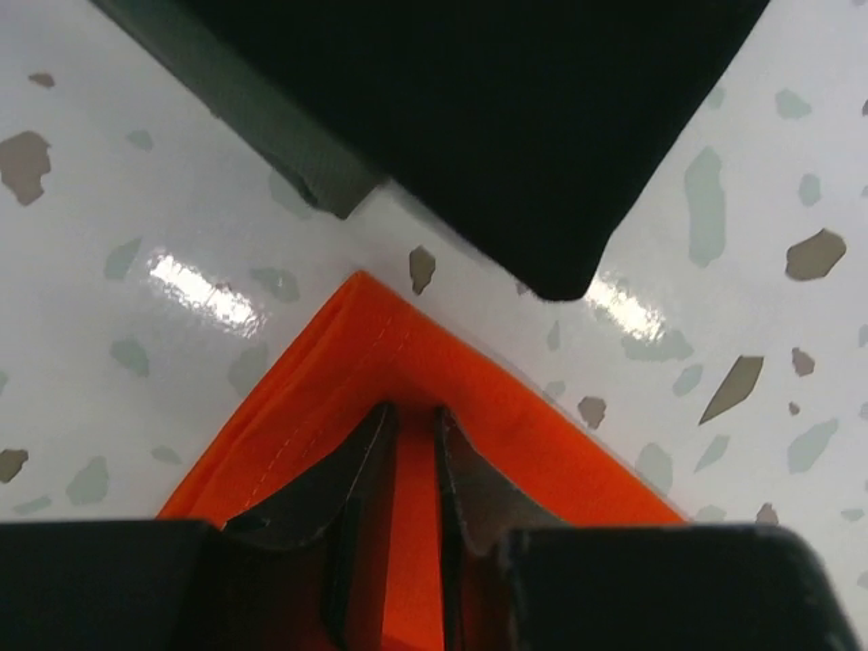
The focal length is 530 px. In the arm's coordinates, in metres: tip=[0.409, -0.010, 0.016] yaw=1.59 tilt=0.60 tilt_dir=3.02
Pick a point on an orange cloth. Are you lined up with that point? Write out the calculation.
Orange cloth: pixel (369, 349)
Going straight down, the gripper lands at: (413, 416)
Gap right in the image: about -0.012 m
Gap up in the image: about 0.020 m
Image right, in the arm's axes = (cos(yaw), sin(yaw)) = (cos(1.59), sin(1.59)) = (-0.019, 1.000)
Image up, in the arm's axes = (-sin(yaw), cos(yaw)) = (-1.000, -0.019)
Move = gap right * image right + gap up * image up = -0.012 * (-0.019, 1.000) + 0.020 * (-1.000, -0.019) = (-0.020, -0.012) m
Goal = tip + move = (0.409, -0.010) + (-0.020, -0.012) = (0.389, -0.022) m
Distance to move = sqrt((-0.020)^2 + (-0.012)^2) = 0.023 m
Lined up (within 0.02 m)? 0.023 >= 0.02, so no
